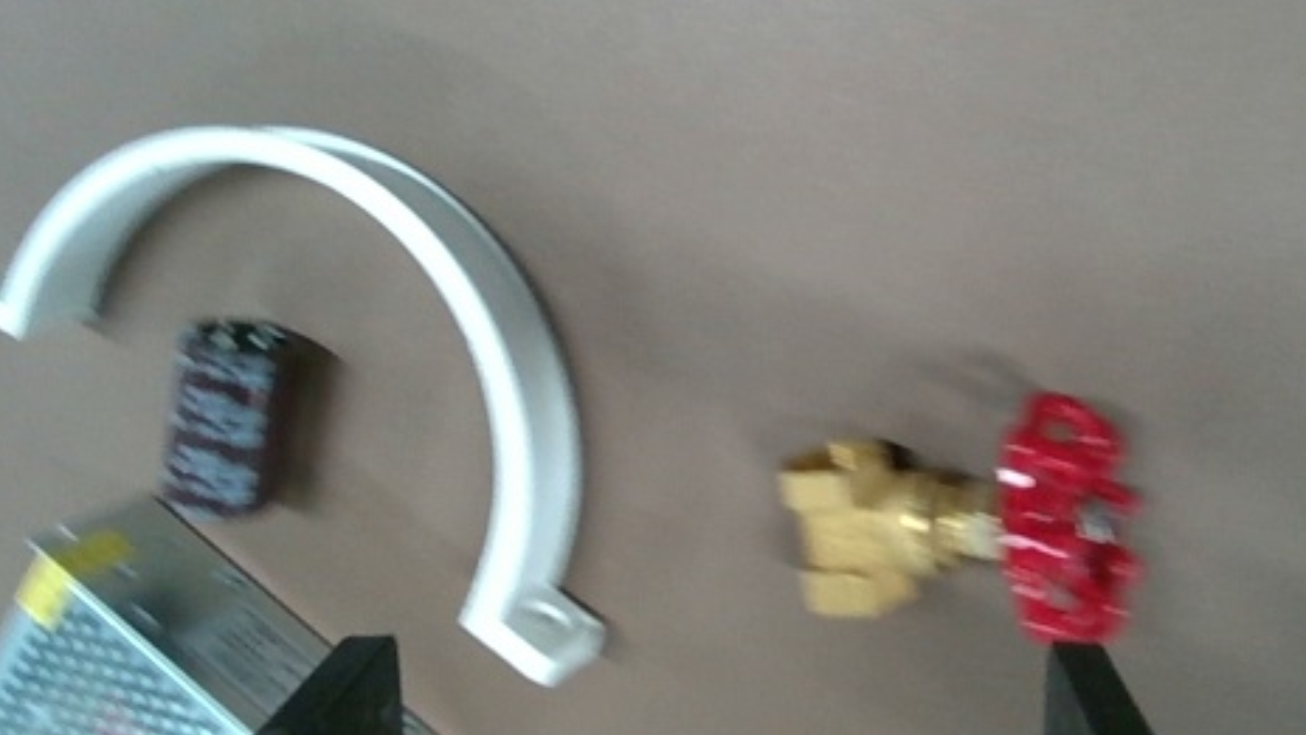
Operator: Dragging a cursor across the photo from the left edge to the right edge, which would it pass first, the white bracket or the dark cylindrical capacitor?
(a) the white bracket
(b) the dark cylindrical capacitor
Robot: (b) the dark cylindrical capacitor
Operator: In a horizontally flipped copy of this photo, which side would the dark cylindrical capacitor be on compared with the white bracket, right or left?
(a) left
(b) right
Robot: (b) right
